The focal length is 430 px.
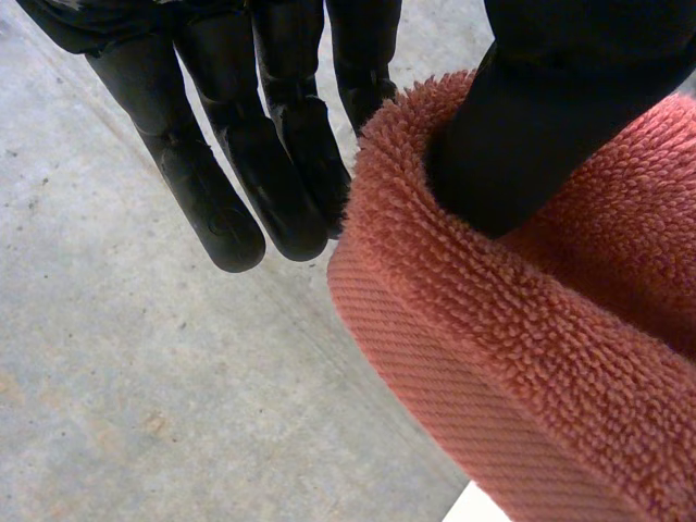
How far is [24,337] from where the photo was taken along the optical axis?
58.4 centimetres

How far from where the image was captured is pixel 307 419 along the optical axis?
2.117 feet

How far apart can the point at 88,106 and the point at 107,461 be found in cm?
54.4

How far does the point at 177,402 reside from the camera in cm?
60.8

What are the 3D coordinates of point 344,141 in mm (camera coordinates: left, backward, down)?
(9, -782, -225)

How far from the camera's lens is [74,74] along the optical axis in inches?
27.33

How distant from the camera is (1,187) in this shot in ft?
2.049

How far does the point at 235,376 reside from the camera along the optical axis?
0.636 meters

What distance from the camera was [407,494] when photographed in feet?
2.140

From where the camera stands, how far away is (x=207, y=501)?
586 millimetres

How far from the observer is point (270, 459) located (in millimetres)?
619

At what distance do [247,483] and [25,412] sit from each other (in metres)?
0.310

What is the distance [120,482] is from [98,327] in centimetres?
21.2

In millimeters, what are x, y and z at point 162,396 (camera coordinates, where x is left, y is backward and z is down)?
(266, -606, 188)

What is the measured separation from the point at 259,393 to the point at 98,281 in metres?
0.289

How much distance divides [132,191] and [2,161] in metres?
0.185

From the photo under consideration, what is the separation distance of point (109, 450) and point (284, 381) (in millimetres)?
251

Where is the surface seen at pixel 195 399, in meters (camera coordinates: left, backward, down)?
(0.223, -0.615, 0.196)
